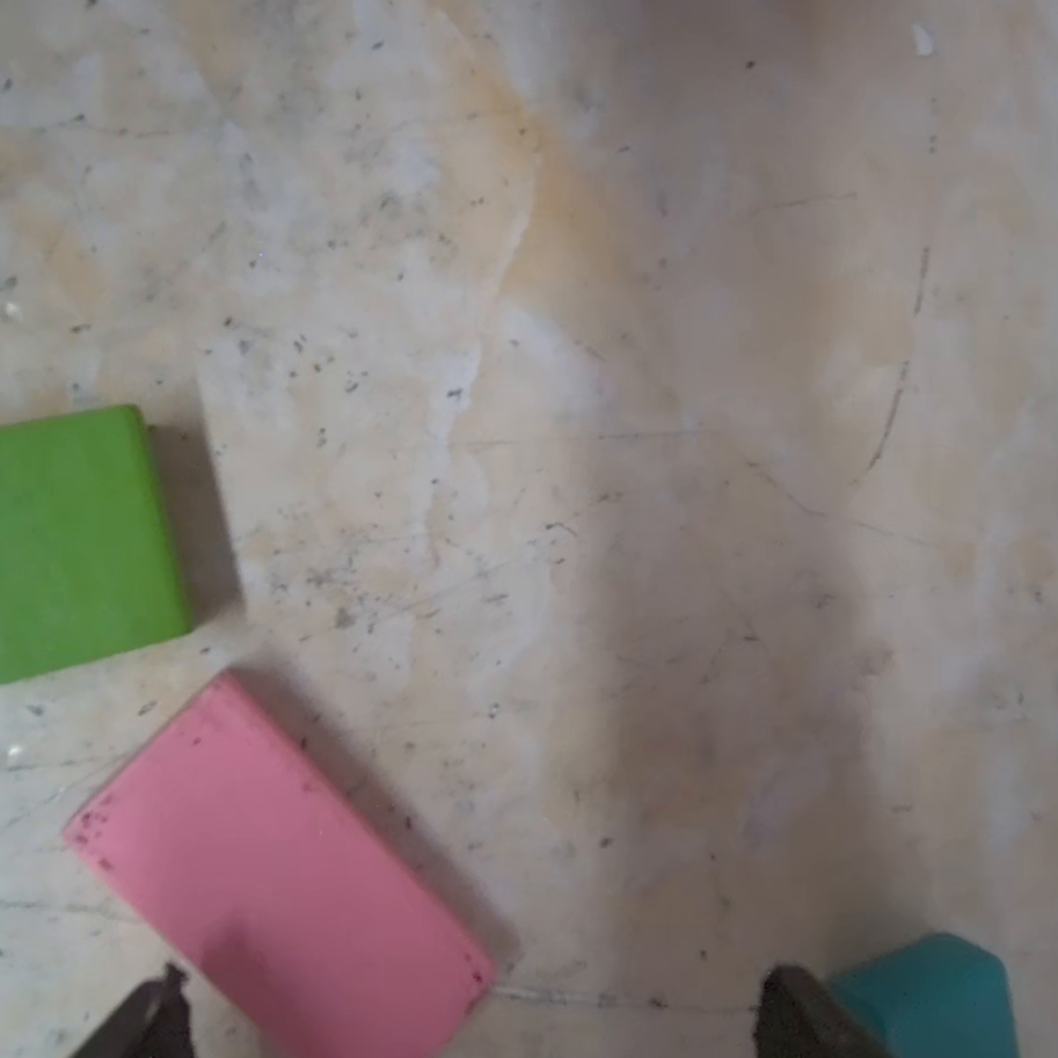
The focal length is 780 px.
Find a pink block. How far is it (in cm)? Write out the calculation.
Location: (285, 892)
Opposite edges: (141, 749), (438, 1054)
Span in the image = √((438 - 141)² + (1054 - 749)²) = 426 px
True span ≈ 6.0 cm
Distance from the camera = focal length × true span / span in the image = 780 × 6.0 / 426 = 11.0 cm
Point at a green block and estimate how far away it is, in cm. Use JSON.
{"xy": [44, 551], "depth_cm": 10.2}
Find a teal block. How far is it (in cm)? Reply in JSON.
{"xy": [934, 1020], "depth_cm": 14.3}
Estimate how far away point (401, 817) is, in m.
0.130
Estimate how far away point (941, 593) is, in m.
0.164
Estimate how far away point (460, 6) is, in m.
0.135
